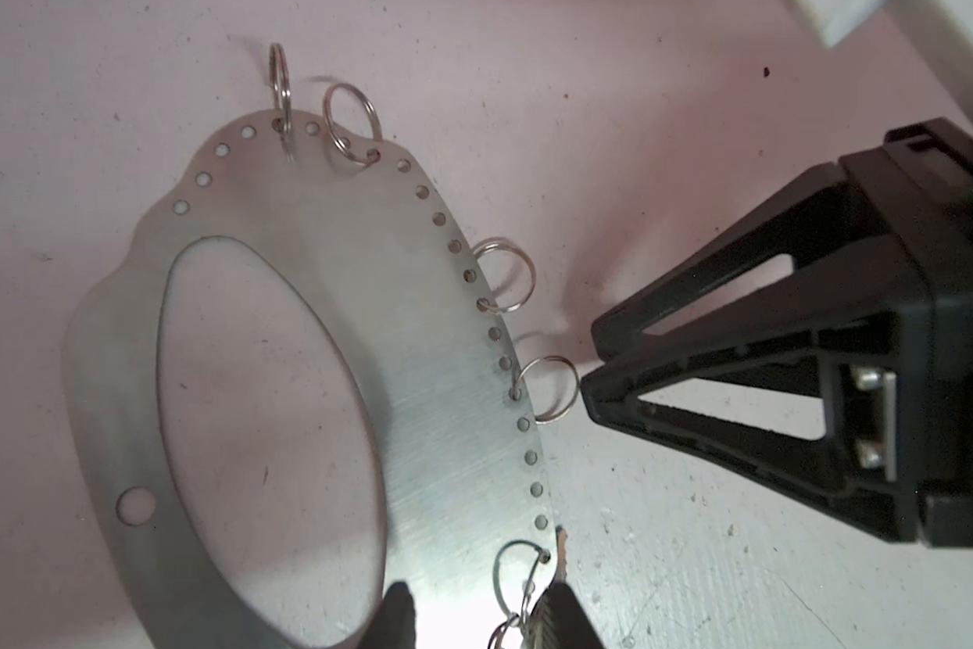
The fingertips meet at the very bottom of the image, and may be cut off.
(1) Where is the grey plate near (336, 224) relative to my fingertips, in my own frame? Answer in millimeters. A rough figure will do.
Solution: 42 mm to the left, then 40 mm up, then 96 mm forward.
